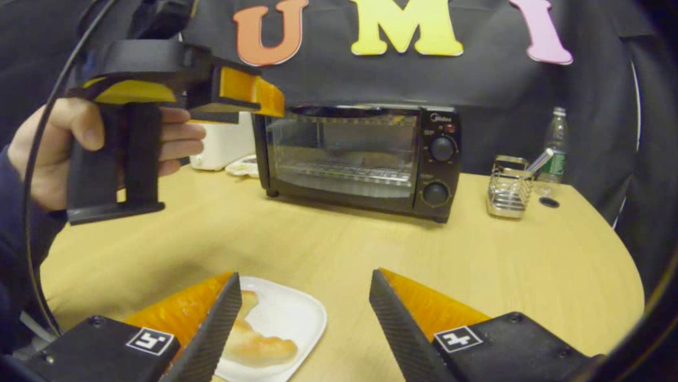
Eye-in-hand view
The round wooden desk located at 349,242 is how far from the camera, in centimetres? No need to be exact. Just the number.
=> 38
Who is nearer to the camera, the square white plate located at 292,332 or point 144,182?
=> point 144,182
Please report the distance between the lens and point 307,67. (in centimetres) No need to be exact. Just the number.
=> 80
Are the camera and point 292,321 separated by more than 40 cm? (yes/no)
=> no
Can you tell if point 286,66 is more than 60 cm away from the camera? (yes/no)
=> yes
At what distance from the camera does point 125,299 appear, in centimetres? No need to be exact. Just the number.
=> 21
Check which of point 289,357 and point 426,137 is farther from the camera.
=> point 426,137
